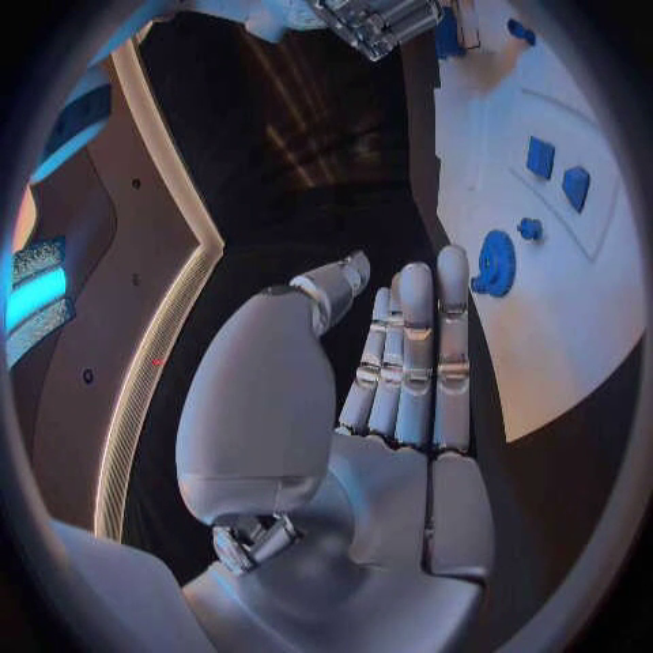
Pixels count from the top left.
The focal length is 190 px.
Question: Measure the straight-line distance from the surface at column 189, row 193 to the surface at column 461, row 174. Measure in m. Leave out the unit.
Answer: 2.176

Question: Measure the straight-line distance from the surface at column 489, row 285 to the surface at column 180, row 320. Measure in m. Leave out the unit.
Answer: 2.096

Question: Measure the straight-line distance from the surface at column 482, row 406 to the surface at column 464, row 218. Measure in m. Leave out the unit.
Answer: 0.240

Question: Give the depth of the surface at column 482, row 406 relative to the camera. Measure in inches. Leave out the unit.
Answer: 8.6

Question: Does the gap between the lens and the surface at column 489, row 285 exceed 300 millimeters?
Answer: no

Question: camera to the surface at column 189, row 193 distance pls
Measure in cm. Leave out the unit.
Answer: 135.9

